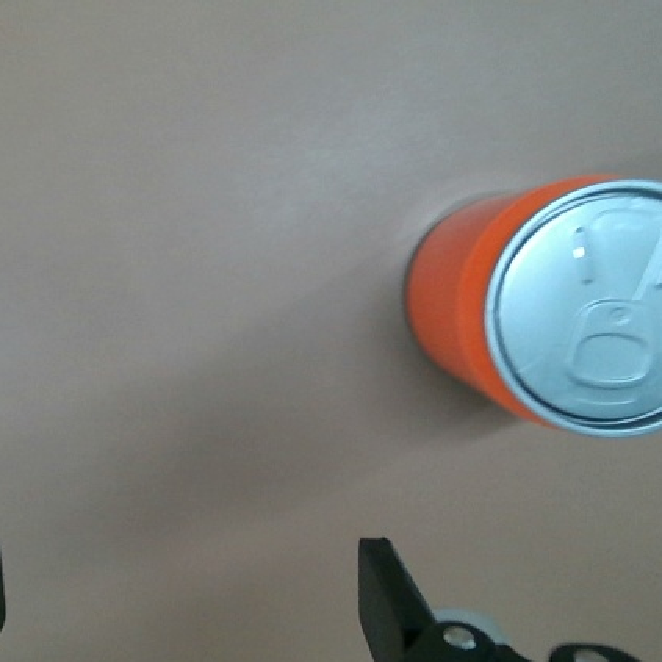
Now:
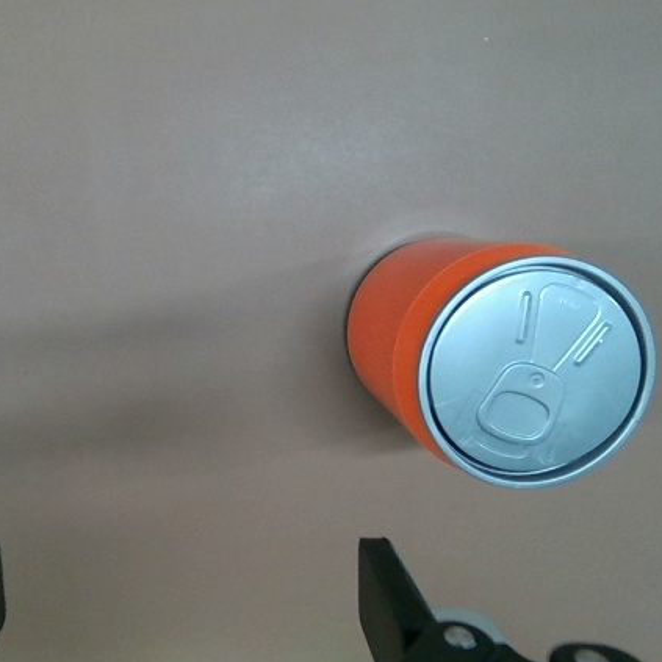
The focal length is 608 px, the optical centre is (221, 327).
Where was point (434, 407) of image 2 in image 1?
[517, 374]
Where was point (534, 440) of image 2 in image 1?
[639, 379]
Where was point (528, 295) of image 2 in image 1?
[581, 231]
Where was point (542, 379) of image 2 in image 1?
[626, 313]
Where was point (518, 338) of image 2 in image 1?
[585, 278]
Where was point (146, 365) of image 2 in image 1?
[223, 411]
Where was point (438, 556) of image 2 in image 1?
[582, 528]
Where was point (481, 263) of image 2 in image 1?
[522, 214]
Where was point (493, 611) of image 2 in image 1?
out of view
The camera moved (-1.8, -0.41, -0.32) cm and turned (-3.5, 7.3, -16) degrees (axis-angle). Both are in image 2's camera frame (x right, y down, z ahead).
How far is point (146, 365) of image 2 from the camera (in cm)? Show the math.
In image 1: (223, 411)
Lens distortion: small
Corrected for the turn = (223, 411) rotated by (3.5, -7.3, 16) degrees = (128, 361)
Shift in x = 128 - 146 = -18 px
Pixels from centre = 128 - 221 = -93 px
Depth = (focal length · move right - pixels from centre · move ahead) / shift = (608 · (-1.8) - (-93) · (-0.32)) / (-18) = (-1094.4 - 29.76) / (-18) = -1124.16 / (-18) = 62.5 cm
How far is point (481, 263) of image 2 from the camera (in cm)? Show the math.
In image 1: (522, 214)
Lens distortion: small
Corrected for the turn = (522, 214) rotated by (3.5, -7.3, 16) degrees = (457, 256)
Shift in x = 457 - 481 = -24 px
Pixels from centre = 457 - 221 = 236 px
Depth = (focal length · move right - pixels from centre · move ahead) / shift = (608 · (-1.8) - 236 · (-0.32)) / (-24) = (-1094.4 - (-75.52)) / (-24) = -1018.88 / (-24) = 42.5 cm
